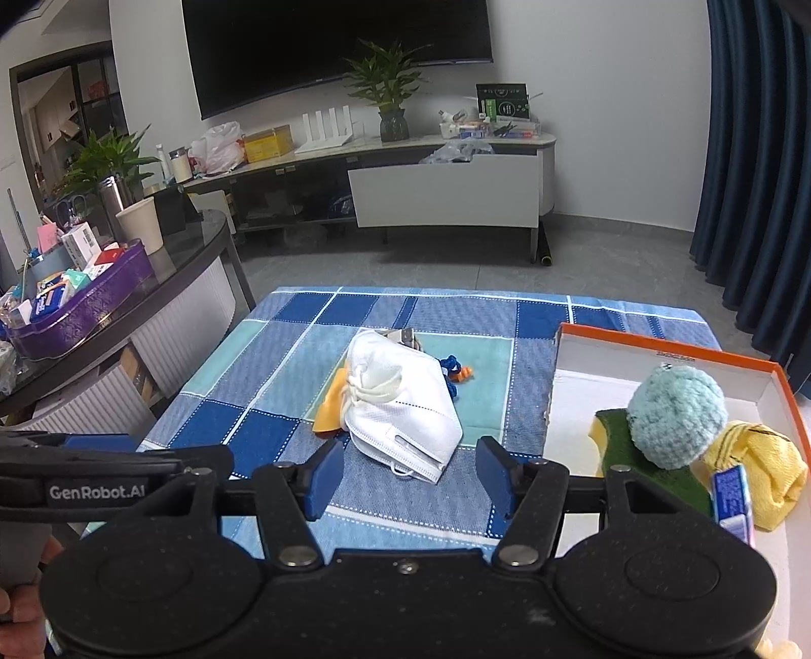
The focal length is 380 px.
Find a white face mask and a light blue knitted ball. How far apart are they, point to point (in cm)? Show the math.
White face mask: pixel (400, 405), depth ≈ 26.6 cm
Light blue knitted ball: pixel (675, 417), depth ≈ 16.3 cm
Difference across the image ≈ 14.8 cm
Depth difference = 26.6 - 16.3 = 10.3 cm
Distance = √(difference across the image² + depth difference²) = √(14.8² + 10.3²) = 18.0 cm
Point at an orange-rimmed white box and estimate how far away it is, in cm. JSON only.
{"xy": [659, 349], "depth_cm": 26.8}
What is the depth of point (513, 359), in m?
0.344
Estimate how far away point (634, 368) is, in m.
0.286
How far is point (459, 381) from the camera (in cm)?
33.0
